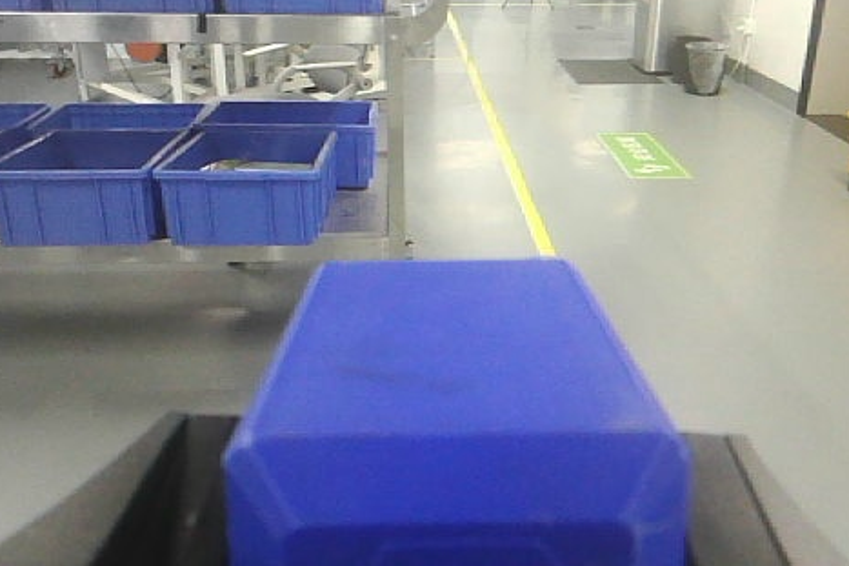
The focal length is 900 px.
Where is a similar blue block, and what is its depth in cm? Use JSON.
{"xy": [459, 470], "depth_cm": 7.9}
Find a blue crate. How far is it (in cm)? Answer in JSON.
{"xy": [79, 186], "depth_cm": 189.1}
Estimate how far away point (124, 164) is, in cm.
228.4
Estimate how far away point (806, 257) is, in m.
2.863
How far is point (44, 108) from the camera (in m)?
2.453
